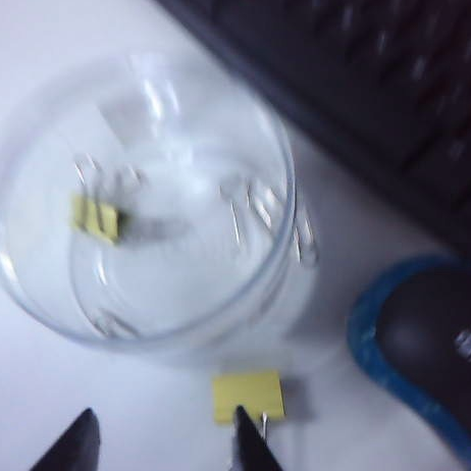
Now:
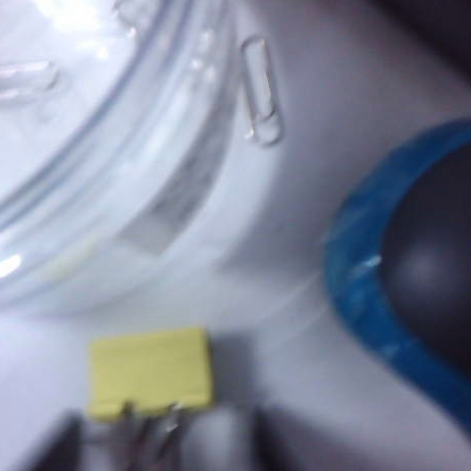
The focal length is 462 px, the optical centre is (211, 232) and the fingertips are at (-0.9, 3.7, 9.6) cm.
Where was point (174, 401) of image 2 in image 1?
[263, 413]
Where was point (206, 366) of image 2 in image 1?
[280, 394]
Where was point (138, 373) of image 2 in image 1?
[241, 398]
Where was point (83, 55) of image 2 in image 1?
[200, 214]
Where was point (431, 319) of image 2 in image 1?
[404, 362]
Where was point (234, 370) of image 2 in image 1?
[296, 400]
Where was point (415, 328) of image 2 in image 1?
[398, 369]
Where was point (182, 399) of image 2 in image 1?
[268, 412]
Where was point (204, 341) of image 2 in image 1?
[278, 380]
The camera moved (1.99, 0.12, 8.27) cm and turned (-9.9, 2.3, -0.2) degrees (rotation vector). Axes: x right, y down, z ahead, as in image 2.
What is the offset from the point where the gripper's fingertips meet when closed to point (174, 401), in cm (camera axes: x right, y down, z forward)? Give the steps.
Match in image 1: (263, 413)
Lens distortion: small
Corrected for the turn = (263, 413) rotated by (9.9, -2.3, 0.2) degrees = (242, 326)
Parallax in y = 326 - 401 = -75 px
Pixels from centre = 326 - 232 = 94 px
Depth = (focal length * move down - pixels from centre * move ahead) / parallax = (462 * 0.12 - 94 * 8.27) / (-75) = (55.44 - 777.38) / (-75) = -721.94 / (-75) = 9.6 cm
Right of the camera = (x - centre x) * depth / focal length = (174 - 211) * 9.6 / 462 = -0.8 cm
Down from the camera = (y - centre y) * depth / focal length = (401 - 232) * 9.6 / 462 = 3.5 cm
From the fingertips = (right, down, depth) - fingertips = (-0.8, 3.5, 9.6) - (-0.9, 3.7, 9.6) = (0.1, -0.2, 0.0) cm
Between the fingers? yes
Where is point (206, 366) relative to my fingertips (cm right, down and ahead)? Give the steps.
Match in image 1: (280, 394)
Lens distortion: small
Corrected for the turn = (280, 394) rotated by (9.9, -2.3, 0.2) degrees = (258, 308)
Parallax in y = 308 - 366 = -58 px
Pixels from centre = 308 - 232 = 76 px
Depth = (focal length * move down - pixels from centre * move ahead) / parallax = (462 * 0.12 - 76 * 8.27) / (-58) = (55.44 - 628.52) / (-58) = -573.08 / (-58) = 9.9 cm
Right of the camera = (x - centre x) * depth / focal length = (206 - 211) * 9.9 / 462 = -0.1 cm
Down from the camera = (y - centre y) * depth / focal length = (366 - 232) * 9.9 / 462 = 2.9 cm
From the fingertips = (right, down, depth) - fingertips = (-0.1, 2.9, 9.9) - (-0.9, 3.7, 9.6) = (0.8, -0.8, 0.3) cm
Between the fingers? maybe
